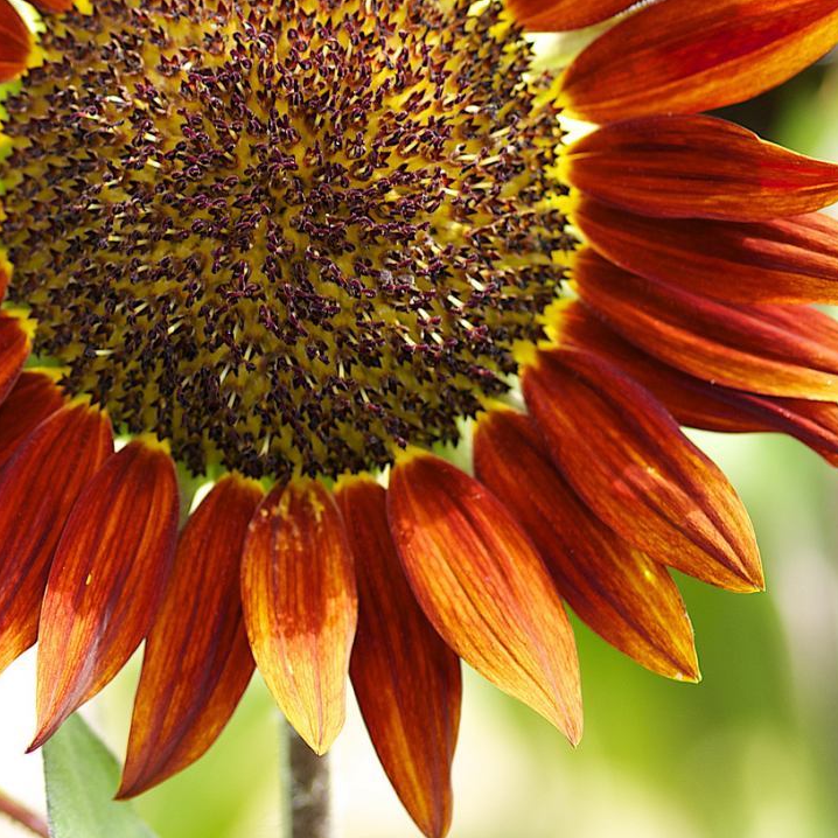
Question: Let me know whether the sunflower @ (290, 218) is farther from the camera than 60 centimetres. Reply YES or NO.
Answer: NO.

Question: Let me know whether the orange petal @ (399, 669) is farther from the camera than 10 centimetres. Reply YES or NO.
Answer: YES.

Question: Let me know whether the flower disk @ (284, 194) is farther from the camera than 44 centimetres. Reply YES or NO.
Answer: NO.

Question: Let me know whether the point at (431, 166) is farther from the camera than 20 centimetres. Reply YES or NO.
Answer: YES.

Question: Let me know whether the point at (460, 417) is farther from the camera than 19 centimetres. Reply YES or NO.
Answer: YES.

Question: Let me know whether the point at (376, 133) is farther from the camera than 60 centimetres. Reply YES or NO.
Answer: NO.

